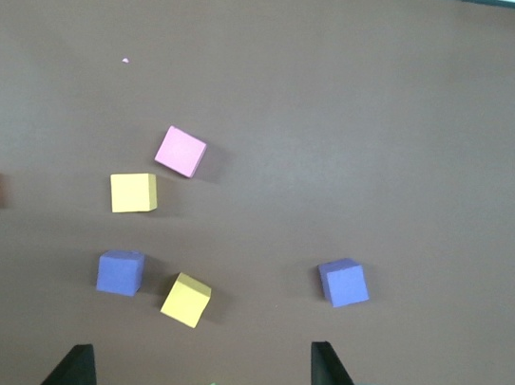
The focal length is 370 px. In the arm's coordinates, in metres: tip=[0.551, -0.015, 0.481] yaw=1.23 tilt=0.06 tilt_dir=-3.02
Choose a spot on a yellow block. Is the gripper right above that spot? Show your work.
Yellow block: pixel (189, 297)
Going straight down, the gripper lands at: (227, 231)
Error right in the image ≈ -0.063 m
Error up in the image ≈ -0.101 m
Image right, in the arm's axes = (cos(yaw), sin(yaw)) = (cos(1.23), sin(1.23)) = (0.334, 0.942)
Image up, in the arm's axes = (-sin(yaw), cos(yaw)) = (-0.942, 0.334)
Move = error right * image right + error up * image up = -0.063 * (0.334, 0.942) + (-0.101) * (-0.942, 0.334) = (0.074, -0.093) m
New position = tip + move = (0.551, -0.015) + (0.074, -0.093) = (0.625, -0.108) m
Distance to move = sqrt(0.074^2 + (-0.093)^2) = 0.119 m
Lined up (within 0.02 m)? 0.119 >= 0.02, so no
